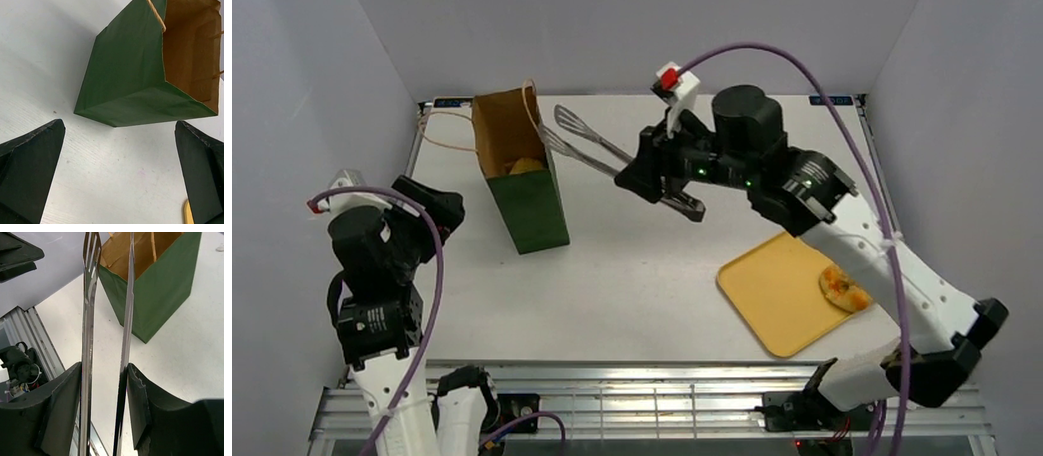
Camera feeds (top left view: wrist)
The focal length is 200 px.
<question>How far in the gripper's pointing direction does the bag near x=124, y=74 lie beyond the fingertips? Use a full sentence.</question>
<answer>In the pointing direction, the distance still to close between the jaws and the bag near x=124, y=74 is 5.7 inches.</answer>
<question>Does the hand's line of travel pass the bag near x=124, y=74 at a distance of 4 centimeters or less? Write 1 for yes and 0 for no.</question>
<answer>0</answer>
